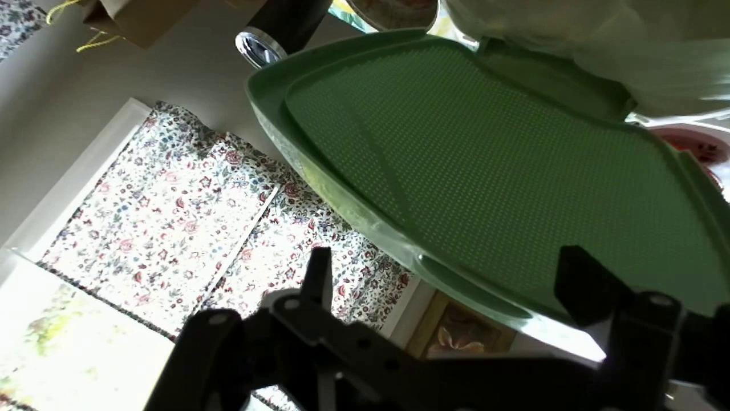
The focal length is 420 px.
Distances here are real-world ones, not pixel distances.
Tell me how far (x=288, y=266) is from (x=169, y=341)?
1.575 ft

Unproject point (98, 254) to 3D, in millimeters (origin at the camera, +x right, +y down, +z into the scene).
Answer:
(-918, 155, 1427)

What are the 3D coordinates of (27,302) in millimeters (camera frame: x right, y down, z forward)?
(-1167, 320, 1433)

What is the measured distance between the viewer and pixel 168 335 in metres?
1.420

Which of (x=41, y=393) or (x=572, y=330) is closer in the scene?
(x=572, y=330)

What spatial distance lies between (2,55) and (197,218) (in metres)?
0.772

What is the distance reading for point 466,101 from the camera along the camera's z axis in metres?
0.280

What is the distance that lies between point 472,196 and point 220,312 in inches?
6.12

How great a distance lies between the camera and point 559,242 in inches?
8.56

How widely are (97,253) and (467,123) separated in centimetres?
153.8

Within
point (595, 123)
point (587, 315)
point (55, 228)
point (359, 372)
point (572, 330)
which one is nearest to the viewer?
point (359, 372)

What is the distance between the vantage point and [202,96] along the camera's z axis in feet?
5.250

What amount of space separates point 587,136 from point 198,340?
0.274 metres

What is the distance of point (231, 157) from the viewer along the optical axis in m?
1.538

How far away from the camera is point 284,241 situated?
152.0 cm

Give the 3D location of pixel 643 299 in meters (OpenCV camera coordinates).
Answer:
(0.076, 0.025, 0.115)

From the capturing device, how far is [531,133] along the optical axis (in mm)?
271

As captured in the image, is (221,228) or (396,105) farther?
(221,228)

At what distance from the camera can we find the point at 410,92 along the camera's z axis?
0.272m

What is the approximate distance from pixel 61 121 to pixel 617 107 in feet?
5.870

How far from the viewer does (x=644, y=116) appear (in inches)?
11.22

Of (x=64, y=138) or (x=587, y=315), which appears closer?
(x=587, y=315)

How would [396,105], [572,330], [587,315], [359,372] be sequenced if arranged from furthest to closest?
1. [396,105]
2. [572,330]
3. [587,315]
4. [359,372]
